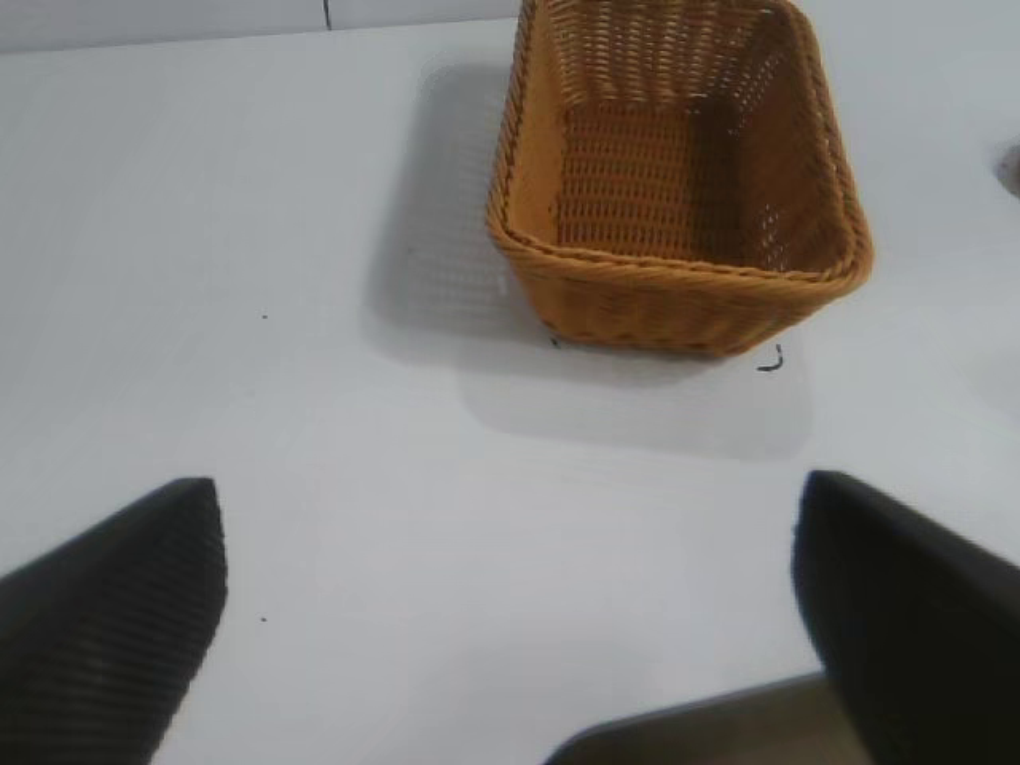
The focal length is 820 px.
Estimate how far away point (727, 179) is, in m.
0.59
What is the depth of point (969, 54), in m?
0.73
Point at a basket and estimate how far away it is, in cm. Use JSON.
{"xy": [674, 211], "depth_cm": 56.9}
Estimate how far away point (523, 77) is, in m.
0.48
